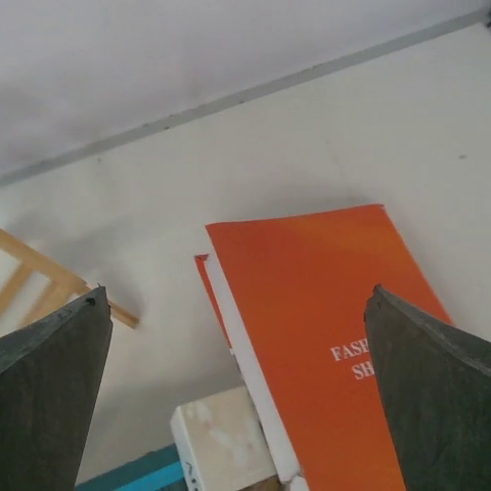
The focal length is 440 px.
The axial distance from the jaws to the orange book at column 317, row 307 is 8.7 centimeters.
The lateral correction needed for the orange book at column 317, row 307 is to the right.
